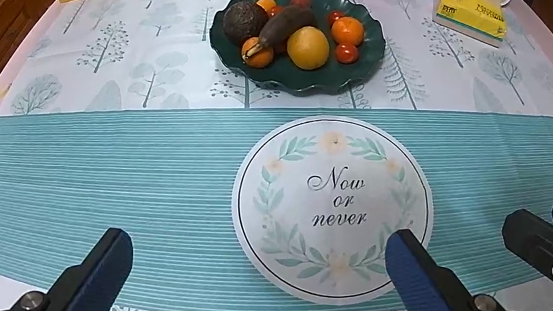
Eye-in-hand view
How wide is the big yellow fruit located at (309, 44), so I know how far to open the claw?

5 centimeters.

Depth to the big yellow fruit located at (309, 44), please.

38 centimeters.

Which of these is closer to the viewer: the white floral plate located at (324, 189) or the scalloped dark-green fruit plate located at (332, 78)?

The white floral plate.

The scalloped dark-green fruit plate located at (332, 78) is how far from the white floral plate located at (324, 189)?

15 centimeters.

